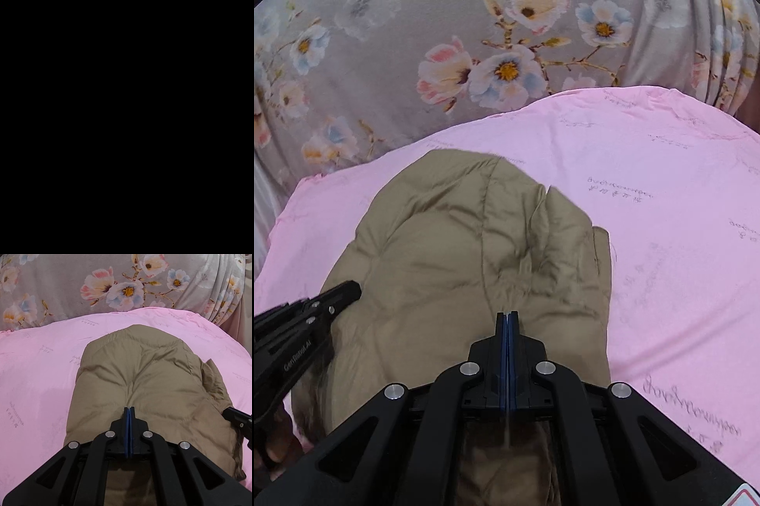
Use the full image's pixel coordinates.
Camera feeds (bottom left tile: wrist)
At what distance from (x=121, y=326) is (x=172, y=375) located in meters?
0.41

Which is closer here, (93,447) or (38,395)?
(93,447)

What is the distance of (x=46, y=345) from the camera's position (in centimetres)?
39.5

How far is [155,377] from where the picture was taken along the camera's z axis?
0.15 meters

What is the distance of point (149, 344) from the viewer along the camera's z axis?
18.1 cm

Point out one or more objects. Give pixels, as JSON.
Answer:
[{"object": "pink bed sheet", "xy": [23, 374]}]

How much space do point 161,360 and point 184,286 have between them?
0.71 meters

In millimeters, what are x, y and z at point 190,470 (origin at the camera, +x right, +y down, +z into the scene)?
(33, 47, 42)

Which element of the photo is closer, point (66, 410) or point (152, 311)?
point (66, 410)

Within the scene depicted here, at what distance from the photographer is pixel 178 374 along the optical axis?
0.15 m

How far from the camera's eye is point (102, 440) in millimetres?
69

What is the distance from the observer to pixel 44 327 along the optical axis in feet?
1.64

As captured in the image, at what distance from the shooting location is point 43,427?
0.586 ft

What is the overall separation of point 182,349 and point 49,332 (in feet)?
1.91

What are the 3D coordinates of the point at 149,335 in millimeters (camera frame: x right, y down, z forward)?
(40, -78, 193)

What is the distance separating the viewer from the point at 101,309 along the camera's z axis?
0.58 metres

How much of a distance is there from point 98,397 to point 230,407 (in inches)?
7.33

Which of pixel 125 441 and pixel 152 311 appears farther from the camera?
pixel 152 311
